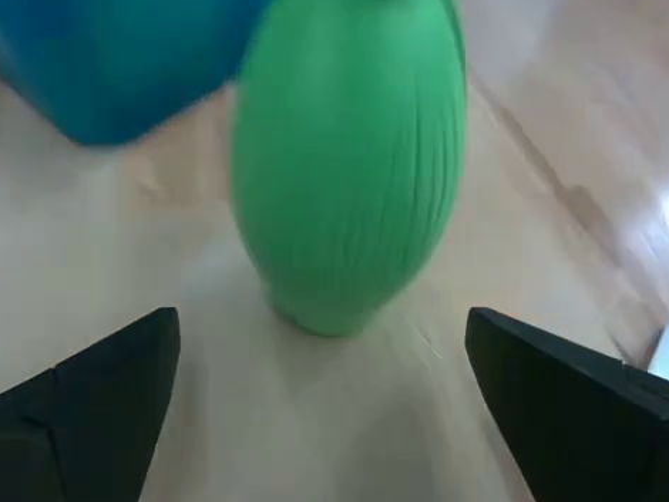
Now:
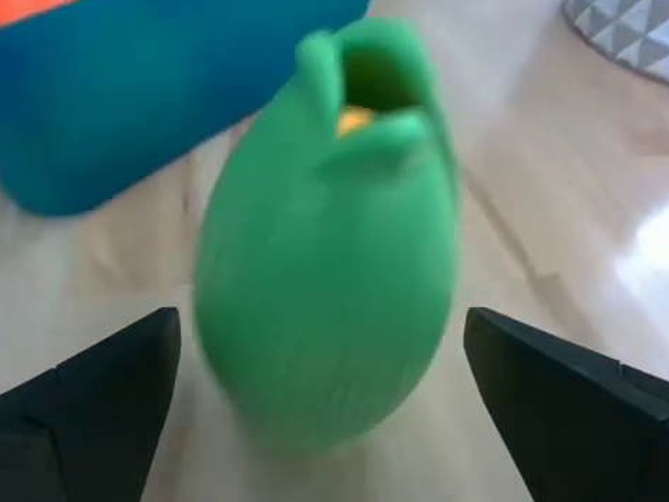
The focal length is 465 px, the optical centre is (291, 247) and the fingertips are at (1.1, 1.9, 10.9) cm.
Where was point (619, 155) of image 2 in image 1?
[657, 76]
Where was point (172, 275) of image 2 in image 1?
[212, 192]
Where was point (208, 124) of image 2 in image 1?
[235, 52]
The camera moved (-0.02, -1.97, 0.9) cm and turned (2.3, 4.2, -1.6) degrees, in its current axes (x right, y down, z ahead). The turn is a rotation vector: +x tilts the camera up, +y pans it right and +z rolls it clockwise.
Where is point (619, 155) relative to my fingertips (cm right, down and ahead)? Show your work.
Match in image 1: (657, 76)
Lens distortion: small
Corrected for the turn = (657, 76) rotated by (-2.3, -4.2, 1.6) degrees = (605, 114)
Parallax in y = 114 - 155 = -41 px
Pixels from centre = 114 - 247 = -133 px
Depth = (focal length * move down - pixels from centre * move ahead) / parallax = (465 * (-1.97) - (-133) * 0.9) / (-41) = (-916.05 - (-119.7)) / (-41) = -796.35 / (-41) = 19.4 cm
Right of the camera: about 13.9 cm
Down from the camera: about -3.9 cm
Offset = (right, down, depth) - fingertips = (13.9, -3.9, 19.4) - (1.1, 1.9, 10.9) = (12.8, -5.8, 8.5) cm
Would closing now pinch that exact spot? no
